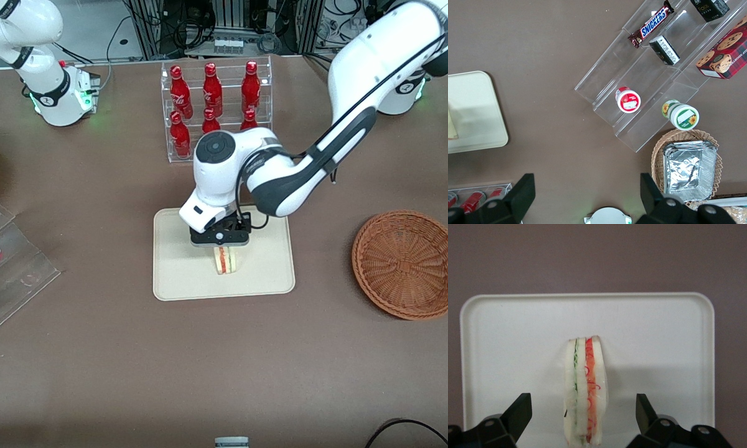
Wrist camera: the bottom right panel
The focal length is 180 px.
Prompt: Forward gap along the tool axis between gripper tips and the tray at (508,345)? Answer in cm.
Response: 11.0cm.

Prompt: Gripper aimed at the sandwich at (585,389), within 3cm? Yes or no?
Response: Yes.

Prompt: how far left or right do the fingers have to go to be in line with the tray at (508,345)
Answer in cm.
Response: 12.0cm left.

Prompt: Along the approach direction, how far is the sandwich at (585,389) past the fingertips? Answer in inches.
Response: 1.8in.

